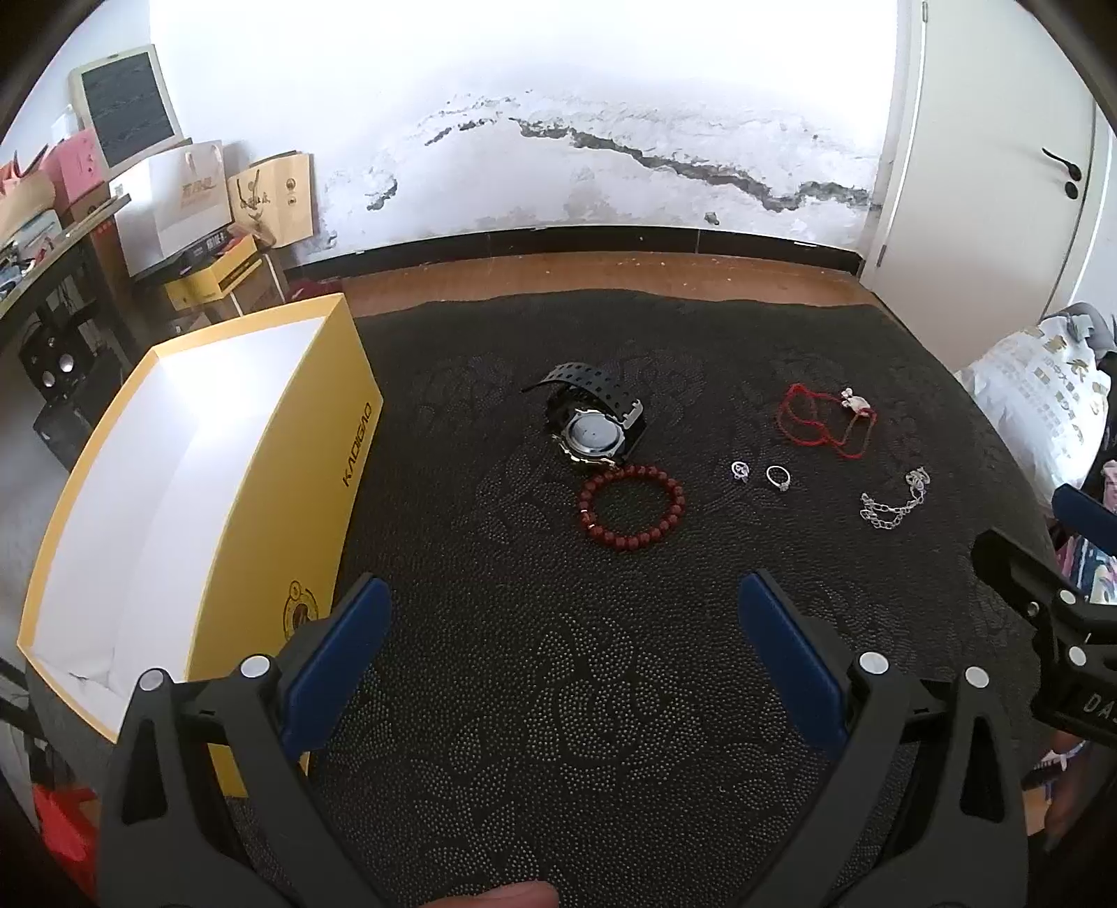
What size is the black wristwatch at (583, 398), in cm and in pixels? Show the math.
True size ≈ 7.4 cm
Edge pixels: (559, 365), (625, 458)
Size in pixels = √((625 − 559)² + (458 − 365)²) = 114 px
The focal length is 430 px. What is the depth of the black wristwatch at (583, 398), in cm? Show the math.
Distance from the camera = focal length × true size / size in pixels = 430 × 7.4 / 114 = 27.9 cm
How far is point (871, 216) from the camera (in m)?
1.269
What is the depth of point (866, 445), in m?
0.301
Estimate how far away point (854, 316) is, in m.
0.439
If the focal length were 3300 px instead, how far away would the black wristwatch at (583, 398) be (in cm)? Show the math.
Distance from the camera = focal length × true size / size in pixels = 3300 × 7.4 / 114 = 214.2 cm
